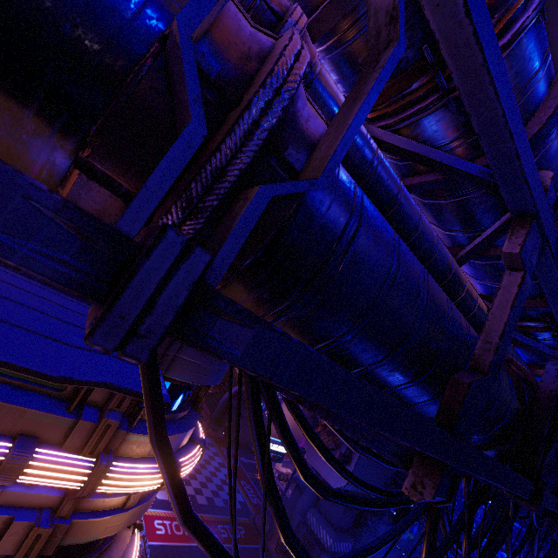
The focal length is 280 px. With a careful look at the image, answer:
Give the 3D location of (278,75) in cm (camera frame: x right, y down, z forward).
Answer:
(0, -75, 103)

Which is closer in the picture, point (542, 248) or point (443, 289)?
point (542, 248)

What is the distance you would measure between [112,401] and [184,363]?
6.49ft

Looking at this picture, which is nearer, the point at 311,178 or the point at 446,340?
the point at 311,178

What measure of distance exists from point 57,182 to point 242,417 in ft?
135

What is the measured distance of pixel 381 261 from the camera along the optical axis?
177 centimetres

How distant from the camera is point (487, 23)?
162cm

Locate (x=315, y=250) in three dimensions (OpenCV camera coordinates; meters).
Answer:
(0.19, -0.15, 1.48)

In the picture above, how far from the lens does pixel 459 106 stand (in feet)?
8.55

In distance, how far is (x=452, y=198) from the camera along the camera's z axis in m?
3.45

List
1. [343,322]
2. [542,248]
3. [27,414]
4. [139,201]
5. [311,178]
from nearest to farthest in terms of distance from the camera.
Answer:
[139,201], [311,178], [343,322], [542,248], [27,414]

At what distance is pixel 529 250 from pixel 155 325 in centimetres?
305

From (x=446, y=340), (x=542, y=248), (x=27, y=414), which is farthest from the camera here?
(x=27, y=414)

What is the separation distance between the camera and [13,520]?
6441 mm

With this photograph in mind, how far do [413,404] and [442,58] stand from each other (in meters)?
3.04

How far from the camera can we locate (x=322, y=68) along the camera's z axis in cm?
229

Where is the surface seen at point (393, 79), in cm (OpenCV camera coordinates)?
(105, -182, 254)

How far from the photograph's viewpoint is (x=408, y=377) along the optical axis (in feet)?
7.52

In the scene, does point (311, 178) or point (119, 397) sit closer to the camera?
point (311, 178)

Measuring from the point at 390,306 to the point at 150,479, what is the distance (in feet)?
29.9

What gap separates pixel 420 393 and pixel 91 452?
819 cm

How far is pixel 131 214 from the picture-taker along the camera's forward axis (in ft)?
2.54

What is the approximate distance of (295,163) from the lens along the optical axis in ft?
4.13
